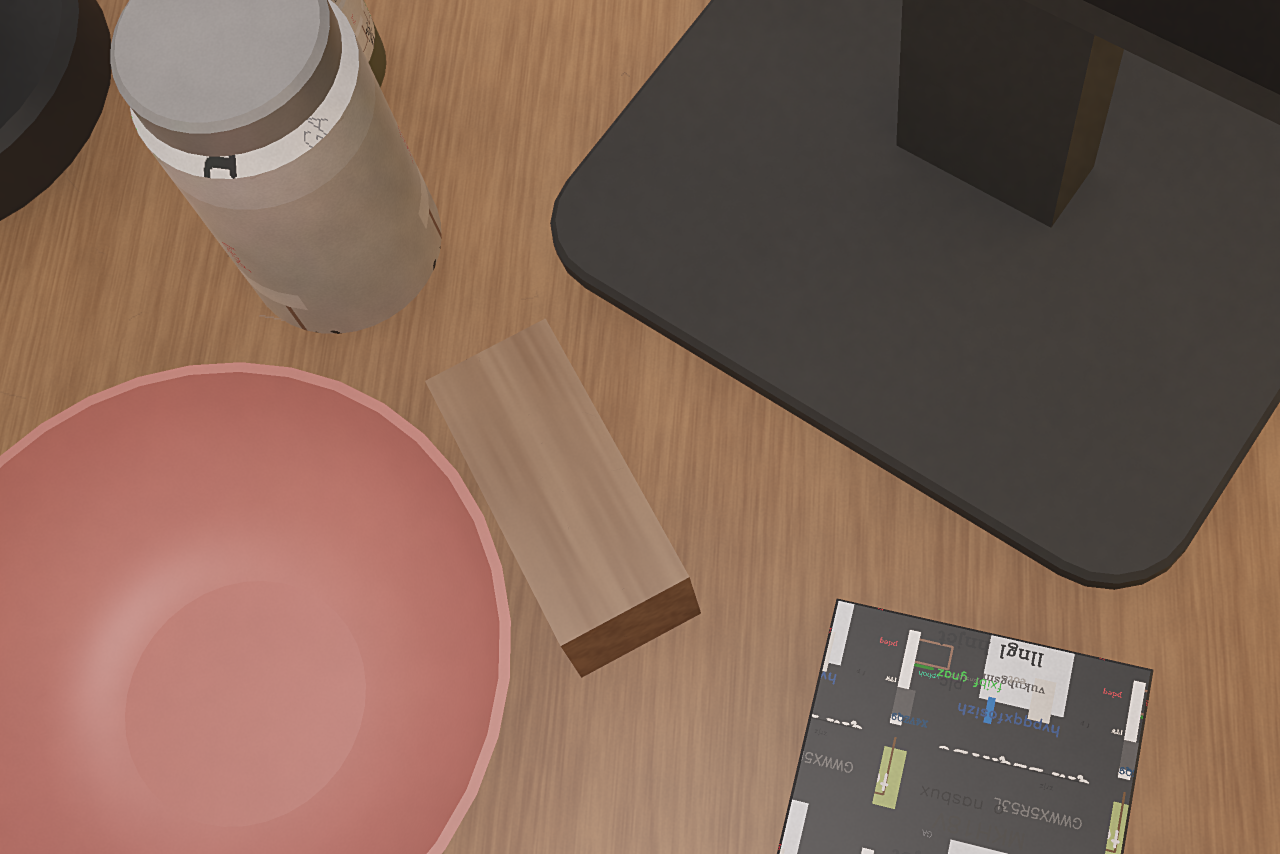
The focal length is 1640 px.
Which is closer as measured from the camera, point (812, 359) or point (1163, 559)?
point (1163, 559)

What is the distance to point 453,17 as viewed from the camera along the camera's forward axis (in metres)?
0.566

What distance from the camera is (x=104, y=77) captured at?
1.849 feet

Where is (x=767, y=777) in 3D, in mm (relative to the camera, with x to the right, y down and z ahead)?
(35, 97, 456)

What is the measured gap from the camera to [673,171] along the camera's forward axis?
521 millimetres

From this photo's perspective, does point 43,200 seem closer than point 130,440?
No

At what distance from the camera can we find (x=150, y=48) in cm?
42.4

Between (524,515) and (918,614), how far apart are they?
0.116 meters

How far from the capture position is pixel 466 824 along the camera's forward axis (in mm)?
461

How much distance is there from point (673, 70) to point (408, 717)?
0.223m

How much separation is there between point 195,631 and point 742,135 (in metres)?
0.228

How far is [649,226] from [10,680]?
23.3 cm

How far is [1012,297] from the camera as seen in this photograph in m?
0.490

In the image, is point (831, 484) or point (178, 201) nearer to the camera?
point (831, 484)

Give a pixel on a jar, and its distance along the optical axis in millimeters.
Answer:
[283,152], 429 millimeters

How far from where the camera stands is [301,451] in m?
0.483

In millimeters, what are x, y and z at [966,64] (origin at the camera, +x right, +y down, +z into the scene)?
(90, -100, 453)

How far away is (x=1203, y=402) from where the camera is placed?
47.1 cm
